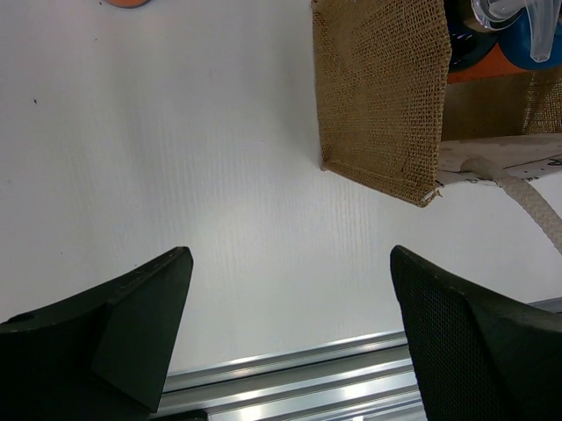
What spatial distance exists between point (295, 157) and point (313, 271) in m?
0.115

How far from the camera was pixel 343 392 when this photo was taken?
0.388 meters

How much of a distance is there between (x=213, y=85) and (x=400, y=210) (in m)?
0.212

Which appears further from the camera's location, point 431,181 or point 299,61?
point 299,61

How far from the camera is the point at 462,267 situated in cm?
37.8

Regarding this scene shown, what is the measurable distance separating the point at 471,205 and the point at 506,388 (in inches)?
13.00

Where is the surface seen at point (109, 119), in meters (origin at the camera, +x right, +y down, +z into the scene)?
(-0.140, -0.072, 0.270)

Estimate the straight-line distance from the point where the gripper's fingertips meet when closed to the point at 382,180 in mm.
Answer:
88

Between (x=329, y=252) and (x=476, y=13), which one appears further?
(x=329, y=252)

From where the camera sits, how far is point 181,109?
0.913 feet

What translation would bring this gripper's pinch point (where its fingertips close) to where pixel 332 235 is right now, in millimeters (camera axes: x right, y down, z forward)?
(45, 5, 186)

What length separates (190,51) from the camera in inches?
10.58

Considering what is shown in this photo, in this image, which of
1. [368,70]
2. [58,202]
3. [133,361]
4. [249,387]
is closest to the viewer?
[133,361]

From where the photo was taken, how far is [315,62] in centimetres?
28.6

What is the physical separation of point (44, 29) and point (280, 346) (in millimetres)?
339

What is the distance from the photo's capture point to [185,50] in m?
0.268

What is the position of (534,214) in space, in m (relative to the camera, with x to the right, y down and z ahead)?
(0.118, 0.002, 0.161)

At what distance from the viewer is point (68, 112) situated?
0.263m

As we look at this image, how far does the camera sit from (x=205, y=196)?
300 millimetres

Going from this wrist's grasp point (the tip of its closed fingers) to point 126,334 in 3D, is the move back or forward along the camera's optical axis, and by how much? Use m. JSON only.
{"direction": "back", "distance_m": 0.056}

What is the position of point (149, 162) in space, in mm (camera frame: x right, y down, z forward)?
(-113, -40, 284)

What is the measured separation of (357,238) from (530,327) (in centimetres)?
27.9

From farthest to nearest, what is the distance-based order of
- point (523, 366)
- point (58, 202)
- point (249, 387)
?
point (249, 387) > point (58, 202) > point (523, 366)

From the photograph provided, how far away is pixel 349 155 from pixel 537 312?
19.0 cm

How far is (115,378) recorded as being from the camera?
0.289 ft

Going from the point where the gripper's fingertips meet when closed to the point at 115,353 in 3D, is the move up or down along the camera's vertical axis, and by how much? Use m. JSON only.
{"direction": "down", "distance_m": 0.018}

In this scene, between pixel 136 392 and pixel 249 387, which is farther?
pixel 249 387
